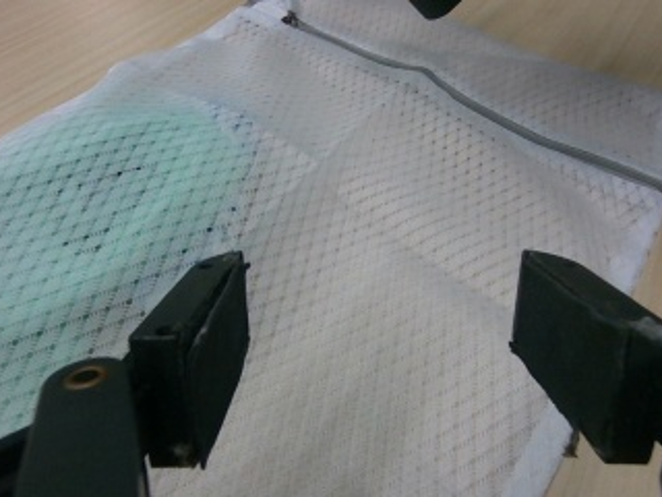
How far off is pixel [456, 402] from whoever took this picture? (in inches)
6.6 in

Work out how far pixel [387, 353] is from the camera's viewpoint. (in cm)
17.7 cm

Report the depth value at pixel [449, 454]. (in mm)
156 mm

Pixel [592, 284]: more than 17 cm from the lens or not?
no

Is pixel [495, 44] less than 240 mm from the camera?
no

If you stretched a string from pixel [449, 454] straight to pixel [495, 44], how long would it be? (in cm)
27.2 cm

